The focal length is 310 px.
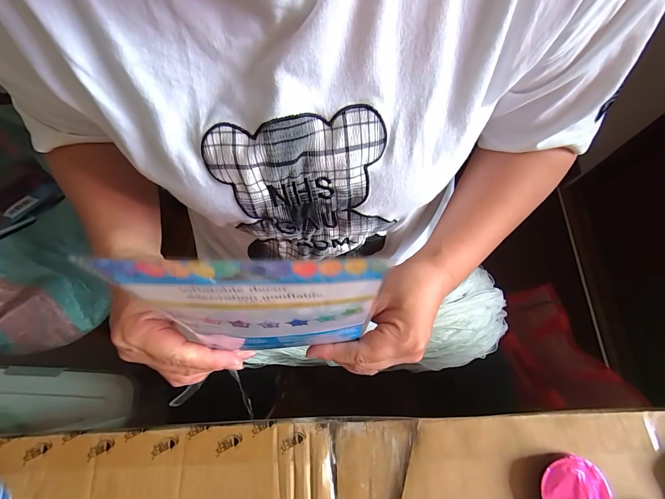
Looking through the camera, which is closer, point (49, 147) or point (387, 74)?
point (387, 74)

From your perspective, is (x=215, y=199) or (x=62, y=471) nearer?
(x=215, y=199)

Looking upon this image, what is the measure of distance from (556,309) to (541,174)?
492mm

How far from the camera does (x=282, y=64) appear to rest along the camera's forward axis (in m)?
0.158

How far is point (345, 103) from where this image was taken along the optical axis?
176 millimetres

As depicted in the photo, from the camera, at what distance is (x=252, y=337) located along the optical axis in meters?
0.201

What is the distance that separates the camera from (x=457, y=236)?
0.269m

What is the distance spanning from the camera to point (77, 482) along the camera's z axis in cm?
24.1

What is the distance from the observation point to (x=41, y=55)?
0.173 m

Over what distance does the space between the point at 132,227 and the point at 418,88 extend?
260 millimetres

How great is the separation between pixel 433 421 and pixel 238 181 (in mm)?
232

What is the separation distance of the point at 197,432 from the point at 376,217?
0.735 feet

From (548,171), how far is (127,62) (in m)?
0.335

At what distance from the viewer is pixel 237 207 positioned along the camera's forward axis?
8.51 inches

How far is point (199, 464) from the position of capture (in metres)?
0.243

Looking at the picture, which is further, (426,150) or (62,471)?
(62,471)

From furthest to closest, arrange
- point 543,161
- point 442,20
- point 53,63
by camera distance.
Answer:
1. point 543,161
2. point 53,63
3. point 442,20

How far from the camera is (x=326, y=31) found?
150mm

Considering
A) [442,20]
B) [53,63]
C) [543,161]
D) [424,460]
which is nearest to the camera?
[442,20]

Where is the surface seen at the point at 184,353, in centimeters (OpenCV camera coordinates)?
(-10.4, 7.3, 21.7)

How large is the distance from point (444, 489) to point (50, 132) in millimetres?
446

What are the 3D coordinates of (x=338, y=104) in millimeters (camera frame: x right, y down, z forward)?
(3, -82, 177)

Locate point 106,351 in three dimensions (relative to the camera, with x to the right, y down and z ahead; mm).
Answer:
(-547, 246, 749)
